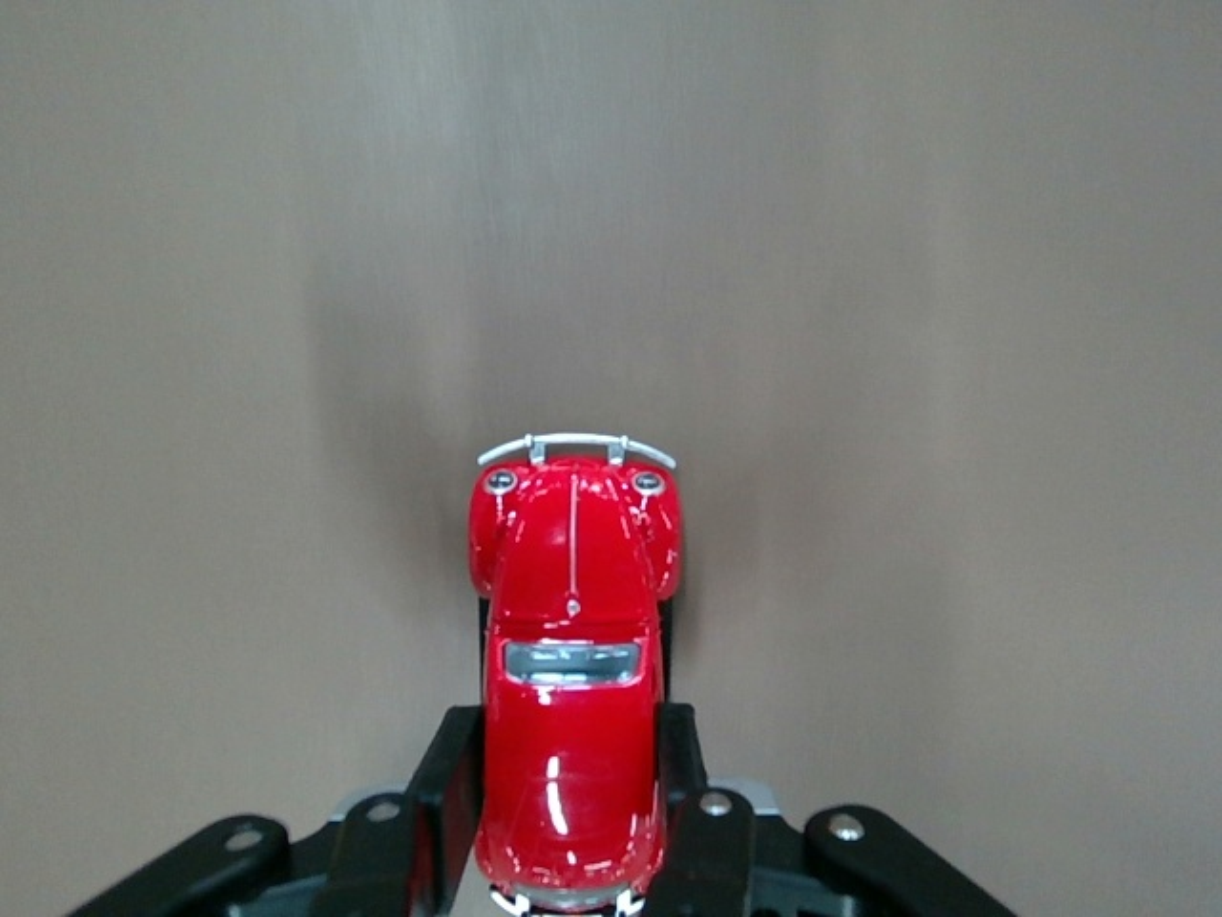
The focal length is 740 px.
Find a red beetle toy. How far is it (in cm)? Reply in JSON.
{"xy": [575, 530], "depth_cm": 14.2}
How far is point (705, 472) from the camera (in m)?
0.175
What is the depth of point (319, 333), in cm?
16.7
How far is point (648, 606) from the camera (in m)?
0.142
